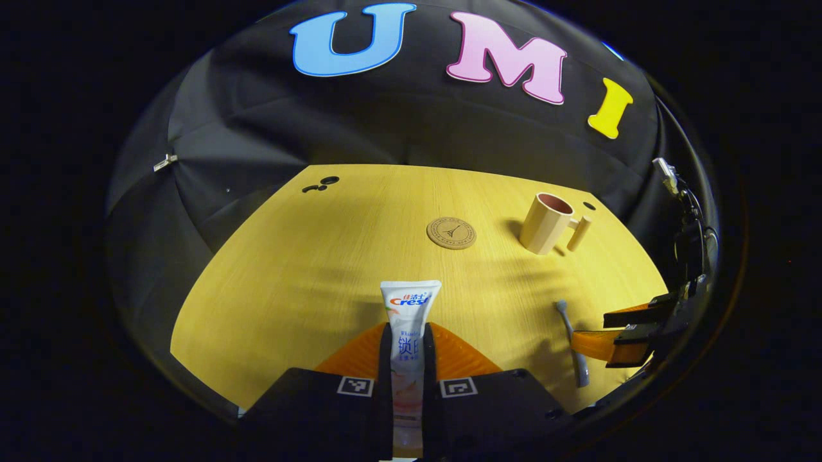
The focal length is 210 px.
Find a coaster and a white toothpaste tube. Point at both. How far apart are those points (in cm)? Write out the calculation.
Coaster: pixel (451, 232), depth ≈ 36.8 cm
White toothpaste tube: pixel (410, 302), depth ≈ 13.5 cm
Offset in the image plane ≈ 9.6 cm
Depth offset = 36.8 - 13.5 = 23.3 cm
Distance = sqrt(offset in the image plane^2 + depth offset^2) = sqrt(9.6^2 + 23.3^2) = 25.2 cm
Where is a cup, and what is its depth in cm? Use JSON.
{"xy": [546, 223], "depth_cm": 29.5}
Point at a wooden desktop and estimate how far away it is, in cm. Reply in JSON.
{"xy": [308, 269], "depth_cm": 27.5}
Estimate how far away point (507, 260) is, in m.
0.322
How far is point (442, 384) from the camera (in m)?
0.061
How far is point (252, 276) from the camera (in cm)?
24.7
